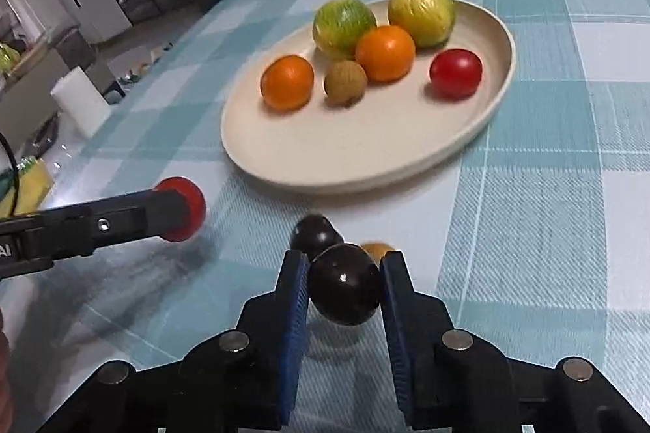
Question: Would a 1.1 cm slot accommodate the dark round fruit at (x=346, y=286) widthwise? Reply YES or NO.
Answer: NO

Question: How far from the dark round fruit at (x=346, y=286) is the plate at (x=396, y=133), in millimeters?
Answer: 133

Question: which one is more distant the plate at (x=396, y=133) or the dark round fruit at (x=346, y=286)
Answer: plate

